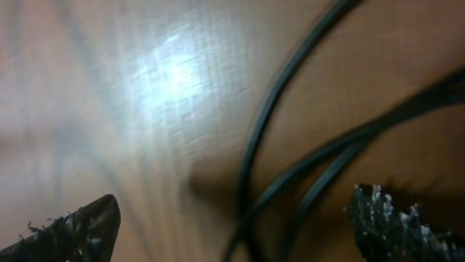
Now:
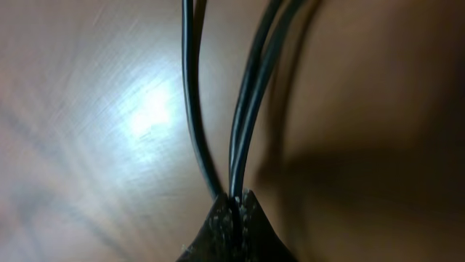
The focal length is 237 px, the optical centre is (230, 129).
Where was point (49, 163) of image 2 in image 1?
[87, 120]
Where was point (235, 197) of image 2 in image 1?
on the gripper
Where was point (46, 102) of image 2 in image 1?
[108, 62]
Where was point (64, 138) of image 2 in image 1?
[112, 103]
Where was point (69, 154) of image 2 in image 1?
[111, 120]
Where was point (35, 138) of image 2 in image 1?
[83, 92]
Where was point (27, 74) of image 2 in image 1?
[101, 29]
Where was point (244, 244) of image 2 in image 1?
on the gripper
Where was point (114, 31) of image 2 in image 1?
[209, 22]
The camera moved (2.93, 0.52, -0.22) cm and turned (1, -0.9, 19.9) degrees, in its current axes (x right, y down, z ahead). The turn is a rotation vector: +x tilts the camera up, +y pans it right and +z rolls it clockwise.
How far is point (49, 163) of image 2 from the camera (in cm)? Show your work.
Match in image 1: (87, 120)
Lens distortion: small
Without the rotation = (87, 120) rotated by (-1, 0.9, -19.9) degrees = (98, 172)
Parallax in x = 98 − 49 = 49 px
Pixels from centre = 98 − 230 = -132 px
Depth = (focal length × move right − pixels from centre × move ahead) ÷ parallax = (237 × 2.93 − (-132) × (-0.22)) ÷ 49 = (694.41 − 29.04) ÷ 49 = 665.37 ÷ 49 = 13.6 cm
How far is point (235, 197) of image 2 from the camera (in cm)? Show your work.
Match in image 1: it moves with the camera, so can't triangulate
Estimated depth ≈ 8.8 cm
